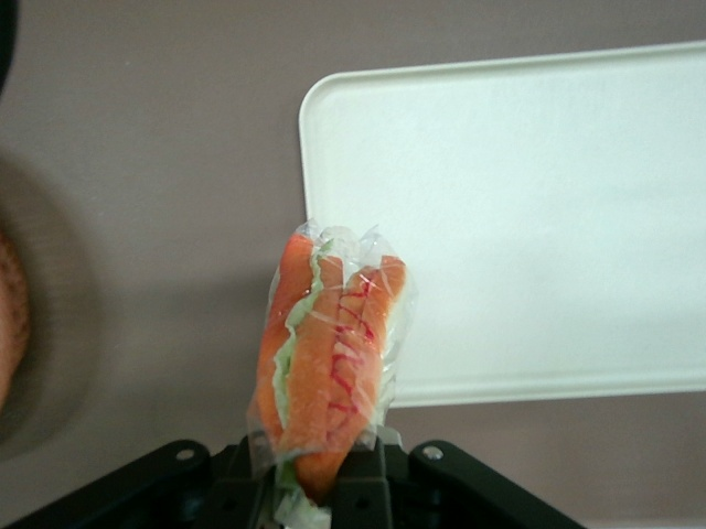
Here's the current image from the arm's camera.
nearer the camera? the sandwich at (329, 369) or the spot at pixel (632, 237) sandwich at (329, 369)
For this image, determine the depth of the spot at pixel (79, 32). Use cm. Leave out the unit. 32.9
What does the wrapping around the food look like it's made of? Clear, thin plastic
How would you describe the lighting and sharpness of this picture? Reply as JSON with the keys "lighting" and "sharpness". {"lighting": "dim and fairly even", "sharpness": "slightly soft"}
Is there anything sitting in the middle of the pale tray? No, it looks empty there.
